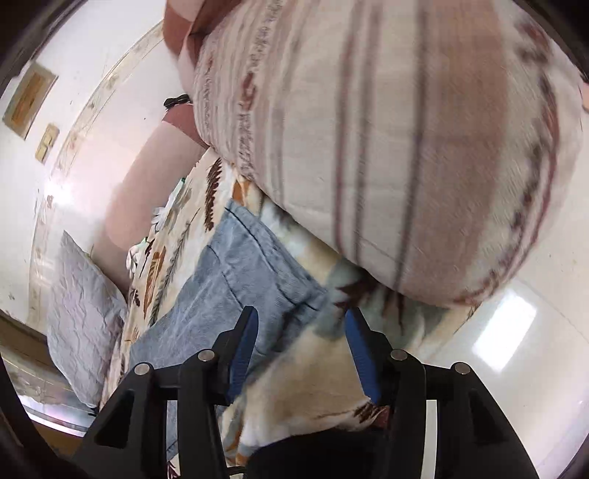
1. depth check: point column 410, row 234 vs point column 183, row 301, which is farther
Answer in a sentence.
Point column 183, row 301 sits farther back.
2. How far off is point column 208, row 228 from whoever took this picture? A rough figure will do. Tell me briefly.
Roughly 0.36 m.
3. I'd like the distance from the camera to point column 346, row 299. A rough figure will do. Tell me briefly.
About 0.17 m.
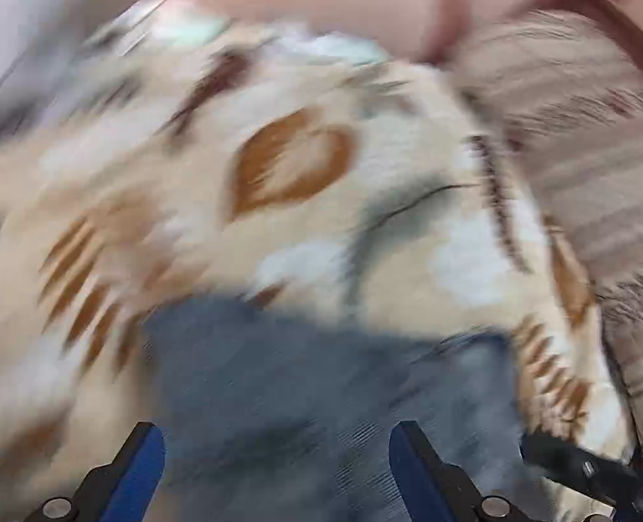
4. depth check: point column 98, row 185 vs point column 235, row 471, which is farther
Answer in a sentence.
Point column 98, row 185 sits farther back.
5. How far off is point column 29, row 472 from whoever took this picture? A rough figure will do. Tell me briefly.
Roughly 0.14 m.
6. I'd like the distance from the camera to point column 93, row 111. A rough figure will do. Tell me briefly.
About 0.30 m.
